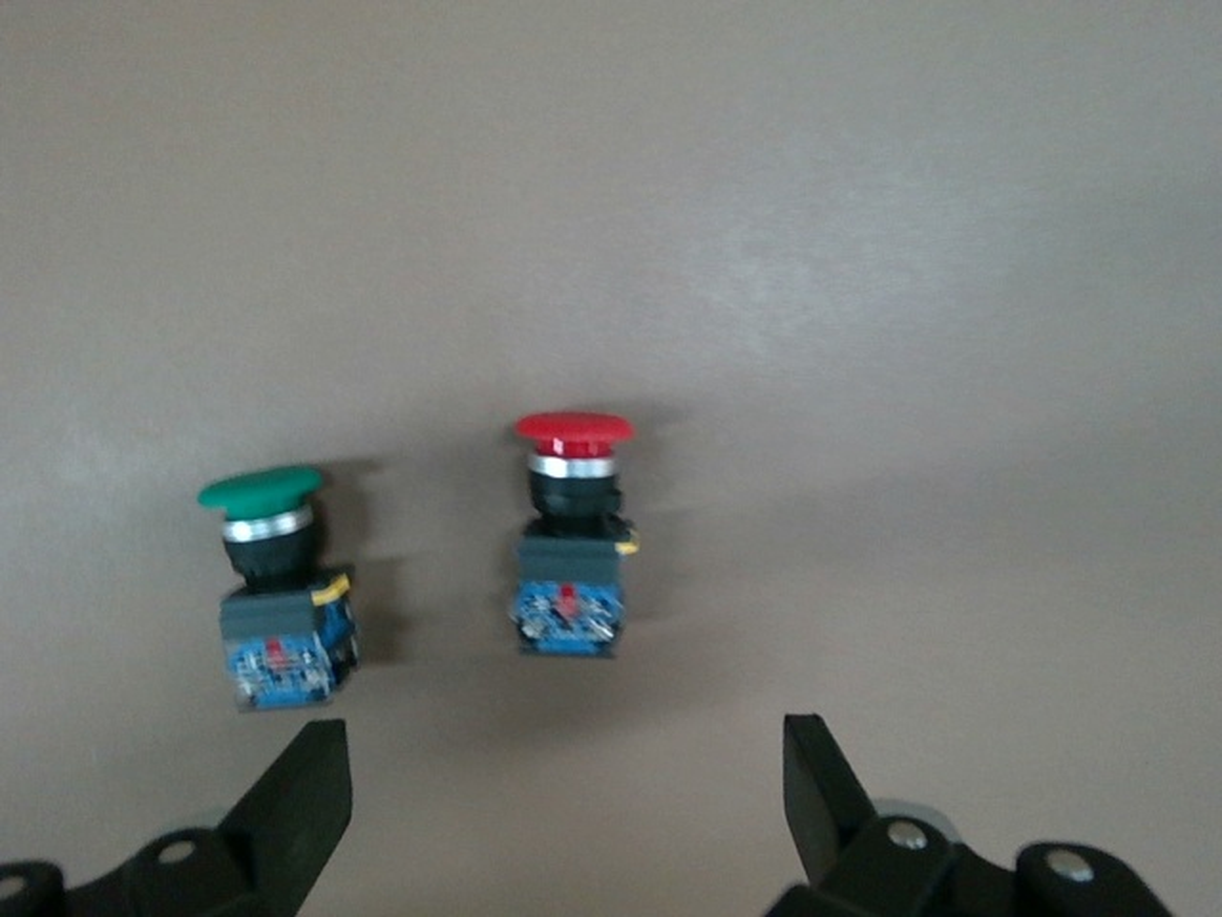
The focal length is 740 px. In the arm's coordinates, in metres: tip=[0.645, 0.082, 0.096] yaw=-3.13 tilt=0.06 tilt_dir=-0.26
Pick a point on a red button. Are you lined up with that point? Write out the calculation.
Red button: pixel (571, 554)
Going straight down, the gripper lands at: (594, 618)
Offset right in the image: about -0.008 m
Offset up in the image: about 0.021 m
Image right, in the arm's axes = (cos(yaw), sin(yaw)) = (cos(-3.13), sin(-3.13)) = (-1.000, -0.012)
Image up, in the arm's axes = (-sin(yaw), cos(yaw)) = (0.012, -1.000)
Move = offset right * image right + offset up * image up = -0.008 * (-1.000, -0.012) + 0.021 * (0.012, -1.000) = (0.008, -0.021) m
New position = tip + move = (0.645, 0.082) + (0.008, -0.021) = (0.653, 0.061) m
Length of the move = sqrt(0.008^2 + (-0.021)^2) = 0.022 m
Lined up (within 0.02 m)? 0.022 >= 0.02, so no
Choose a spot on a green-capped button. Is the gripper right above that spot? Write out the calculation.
Green-capped button: pixel (279, 593)
Going straight down, the gripper lands at: (594, 618)
Offset right in the image: about -0.107 m
Offset up in the image: about 0.008 m
Image right, in the arm's axes = (cos(yaw), sin(yaw)) = (cos(-3.13), sin(-3.13)) = (-1.000, -0.012)
Image up, in the arm's axes = (-sin(yaw), cos(yaw)) = (0.012, -1.000)
Move = offset right * image right + offset up * image up = -0.107 * (-1.000, -0.012) + 0.008 * (0.012, -1.000) = (0.107, -0.007) m
New position = tip + move = (0.645, 0.082) + (0.107, -0.007) = (0.752, 0.075) m
Length of the move = sqrt(0.107^2 + (-0.007)^2) = 0.107 m
Lined up (within 0.02 m)? 0.107 >= 0.02, so no
